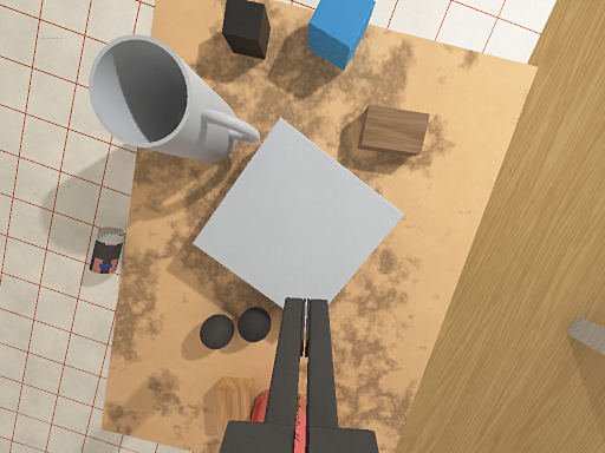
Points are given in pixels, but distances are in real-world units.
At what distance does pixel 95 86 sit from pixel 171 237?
6.82 inches

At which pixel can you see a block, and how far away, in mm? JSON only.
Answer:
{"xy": [392, 131], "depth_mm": 251}

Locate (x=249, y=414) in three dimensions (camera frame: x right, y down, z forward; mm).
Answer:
(-67, 241, 314)

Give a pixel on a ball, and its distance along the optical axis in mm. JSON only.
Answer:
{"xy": [254, 325], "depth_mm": 277}

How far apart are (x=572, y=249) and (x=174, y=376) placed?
1520 millimetres

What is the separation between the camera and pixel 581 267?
3.496 feet

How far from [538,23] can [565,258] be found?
1.255 meters

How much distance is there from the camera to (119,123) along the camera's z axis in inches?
7.48

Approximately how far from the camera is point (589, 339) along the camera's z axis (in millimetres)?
1032

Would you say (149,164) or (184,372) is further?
(184,372)

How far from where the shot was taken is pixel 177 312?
31.9cm

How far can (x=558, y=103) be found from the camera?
96.6 cm

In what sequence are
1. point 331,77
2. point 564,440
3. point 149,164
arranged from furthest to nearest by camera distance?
point 564,440 → point 149,164 → point 331,77

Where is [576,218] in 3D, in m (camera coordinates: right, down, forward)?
(1.152, -0.032, 1.034)

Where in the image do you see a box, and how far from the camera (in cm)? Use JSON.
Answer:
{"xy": [297, 221], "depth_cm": 24.9}

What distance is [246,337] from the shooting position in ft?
0.917

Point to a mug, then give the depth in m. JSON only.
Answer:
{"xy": [156, 102], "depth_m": 0.235}

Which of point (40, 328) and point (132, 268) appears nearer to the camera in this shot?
point (132, 268)

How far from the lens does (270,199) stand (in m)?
0.247

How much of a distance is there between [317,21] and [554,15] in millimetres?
1311

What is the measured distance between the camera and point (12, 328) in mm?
335

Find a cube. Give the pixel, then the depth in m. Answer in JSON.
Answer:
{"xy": [338, 28], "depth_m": 0.221}
